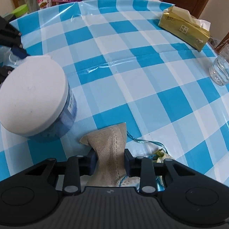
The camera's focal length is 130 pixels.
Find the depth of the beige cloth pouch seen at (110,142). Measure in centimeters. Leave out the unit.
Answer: 13.0
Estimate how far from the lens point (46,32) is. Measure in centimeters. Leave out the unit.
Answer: 25.0
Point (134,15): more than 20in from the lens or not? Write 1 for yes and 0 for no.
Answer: 0
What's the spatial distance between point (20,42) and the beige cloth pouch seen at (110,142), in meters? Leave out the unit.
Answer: 0.232
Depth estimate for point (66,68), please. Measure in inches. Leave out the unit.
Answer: 8.5
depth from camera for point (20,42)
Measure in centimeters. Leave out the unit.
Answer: 16.4
